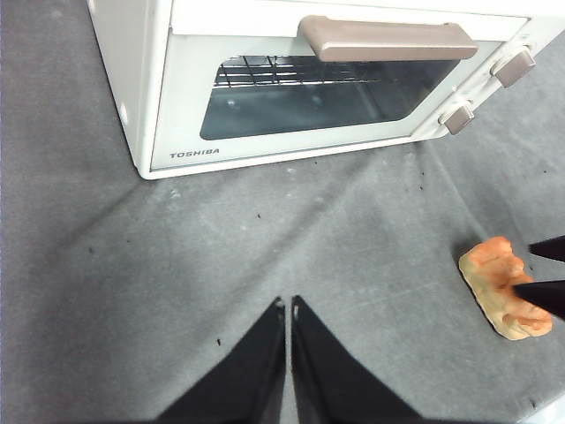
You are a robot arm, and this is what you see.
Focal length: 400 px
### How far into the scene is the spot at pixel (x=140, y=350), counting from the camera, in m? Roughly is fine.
Roughly 0.29 m from the viewpoint.

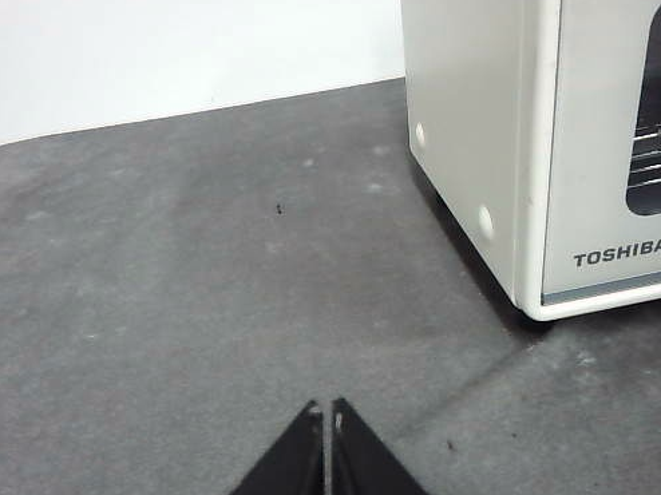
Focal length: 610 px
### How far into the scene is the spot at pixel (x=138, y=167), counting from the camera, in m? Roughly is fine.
Roughly 0.59 m from the viewpoint.

